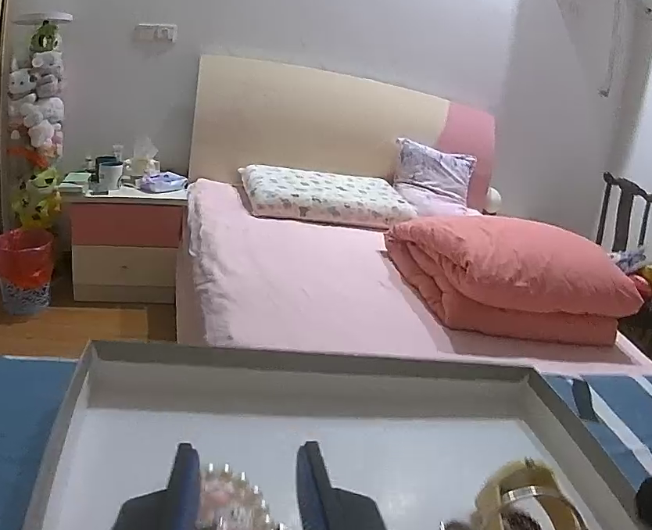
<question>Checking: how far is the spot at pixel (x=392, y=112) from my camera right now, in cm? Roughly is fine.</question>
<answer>approximately 215 centimetres</answer>
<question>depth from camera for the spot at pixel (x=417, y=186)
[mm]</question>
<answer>approximately 2180 millimetres</answer>
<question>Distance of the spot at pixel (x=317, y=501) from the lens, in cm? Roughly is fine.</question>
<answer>approximately 9 centimetres</answer>
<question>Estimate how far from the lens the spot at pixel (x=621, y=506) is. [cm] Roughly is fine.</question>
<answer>approximately 23 centimetres</answer>
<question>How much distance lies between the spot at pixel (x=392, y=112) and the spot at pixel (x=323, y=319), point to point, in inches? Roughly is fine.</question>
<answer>approximately 54 inches</answer>
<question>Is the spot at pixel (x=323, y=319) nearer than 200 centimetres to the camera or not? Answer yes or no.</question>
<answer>yes</answer>
